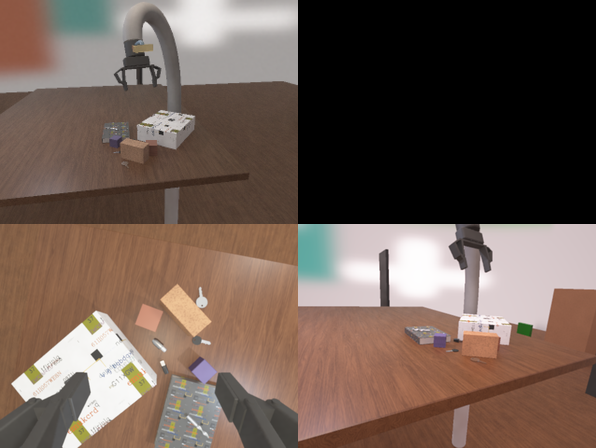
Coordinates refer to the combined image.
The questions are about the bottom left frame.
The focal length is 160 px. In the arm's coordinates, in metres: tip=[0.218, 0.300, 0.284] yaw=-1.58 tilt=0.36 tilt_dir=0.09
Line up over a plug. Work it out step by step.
Plug: pixel (159, 344)
Spot straight below the gripper: (156, 349)
Gap right in the image ~ 0.007 m
Gap up in the image ~ 0.012 m
Image right, in the arm's axes = (cos(yaw), sin(yaw)) = (cos(-1.58), sin(-1.58)) = (-0.009, -1.000)
Image up, in the arm's axes = (-sin(yaw), cos(yaw)) = (1.000, -0.009)
Move = gap right * image right + gap up * image up = 0.007 * (-0.009, -1.000) + 0.012 * (1.000, -0.009) = (0.012, -0.007) m
Goal = tip + move = (0.218, 0.300) + (0.012, -0.007) = (0.230, 0.293) m
Distance to move = sqrt(0.012**2 + (-0.007)**2) = 0.014 m
Lined up before the move (within 0.02 m)? 0.014 < 0.02, so yes
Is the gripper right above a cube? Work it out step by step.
Cube: pixel (149, 318)
Spot straight below the gripper: (156, 349)
Gap right in the image ~ -0.014 m
Gap up in the image ~ 0.071 m
Image right, in the arm's axes = (cos(yaw), sin(yaw)) = (cos(-1.58), sin(-1.58)) = (-0.009, -1.000)
Image up, in the arm's axes = (-sin(yaw), cos(yaw)) = (1.000, -0.009)
Move = gap right * image right + gap up * image up = -0.014 * (-0.009, -1.000) + 0.071 * (1.000, -0.009) = (0.071, 0.013) m
Goal = tip + move = (0.218, 0.300) + (0.071, 0.013) = (0.289, 0.313) m
Distance to move = sqrt(0.071**2 + 0.013**2) = 0.072 m
Lined up (within 0.02 m)? 0.072 >= 0.02, so no
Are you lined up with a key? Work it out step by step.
Key: pixel (199, 340)
Spot straight below the gripper: (156, 349)
Gap right in the image ~ 0.101 m
Gap up in the image ~ 0.021 m
Image right, in the arm's axes = (cos(yaw), sin(yaw)) = (cos(-1.58), sin(-1.58)) = (-0.009, -1.000)
Image up, in the arm's axes = (-sin(yaw), cos(yaw)) = (1.000, -0.009)
Move = gap right * image right + gap up * image up = 0.101 * (-0.009, -1.000) + 0.021 * (1.000, -0.009) = (0.020, -0.101) m
Goal = tip + move = (0.218, 0.300) + (0.020, -0.101) = (0.238, 0.199) m
Distance to move = sqrt(0.020**2 + (-0.101)**2) = 0.103 m
Lined up (within 0.02 m)? 0.103 >= 0.02, so no
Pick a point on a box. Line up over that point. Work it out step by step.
Box: pixel (184, 311)
Spot straight below the gripper: (156, 349)
Gap right in the image ~ 0.056 m
Gap up in the image ~ 0.082 m
Image right, in the arm's axes = (cos(yaw), sin(yaw)) = (cos(-1.58), sin(-1.58)) = (-0.009, -1.000)
Image up, in the arm's axes = (-sin(yaw), cos(yaw)) = (1.000, -0.009)
Move = gap right * image right + gap up * image up = 0.056 * (-0.009, -1.000) + 0.082 * (1.000, -0.009) = (0.081, -0.057) m
Goal = tip + move = (0.218, 0.300) + (0.081, -0.057) = (0.299, 0.243) m
Distance to move = sqrt(0.081**2 + (-0.057)**2) = 0.099 m
Lined up before the move (within 0.02 m)? 0.099 >= 0.02, so no
